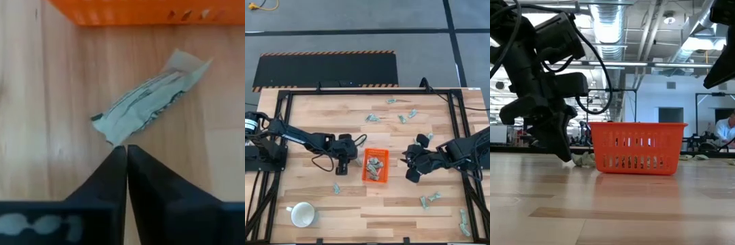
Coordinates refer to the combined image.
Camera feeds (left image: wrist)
Lining up the fingers on the crumpled sachet at (153, 106) means moving them 12 mm right and 20 mm up.
The approach depth from the fingertips to the crumpled sachet at (153, 106) is about 12 mm.
